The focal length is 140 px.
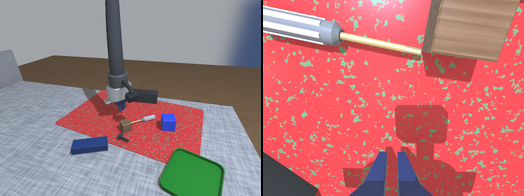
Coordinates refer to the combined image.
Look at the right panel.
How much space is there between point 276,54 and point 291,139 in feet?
0.241

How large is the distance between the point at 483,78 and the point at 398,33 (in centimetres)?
6.6

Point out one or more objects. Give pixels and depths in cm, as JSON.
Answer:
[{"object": "screwdriver", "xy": [319, 30], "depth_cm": 7.8}, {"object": "cube", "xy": [469, 28], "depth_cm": 5.9}]

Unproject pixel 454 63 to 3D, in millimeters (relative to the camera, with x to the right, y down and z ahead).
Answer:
(41, -24, 93)

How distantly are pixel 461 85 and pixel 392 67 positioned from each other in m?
0.051

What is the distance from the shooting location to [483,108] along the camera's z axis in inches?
4.06

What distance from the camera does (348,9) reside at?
0.086 m

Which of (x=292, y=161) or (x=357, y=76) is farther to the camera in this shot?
(x=292, y=161)

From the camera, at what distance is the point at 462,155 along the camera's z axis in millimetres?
119

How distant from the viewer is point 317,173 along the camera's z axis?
0.445ft

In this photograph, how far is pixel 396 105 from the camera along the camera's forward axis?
106 millimetres

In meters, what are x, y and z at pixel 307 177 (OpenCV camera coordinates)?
(-0.086, 0.080, 0.138)

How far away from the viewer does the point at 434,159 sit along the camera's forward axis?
0.399 ft

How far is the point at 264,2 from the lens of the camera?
0.287ft

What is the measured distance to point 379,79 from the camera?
3.95 inches

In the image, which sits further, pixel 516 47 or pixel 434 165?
pixel 434 165

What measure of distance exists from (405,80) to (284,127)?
0.366ft

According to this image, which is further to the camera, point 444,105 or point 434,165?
point 434,165
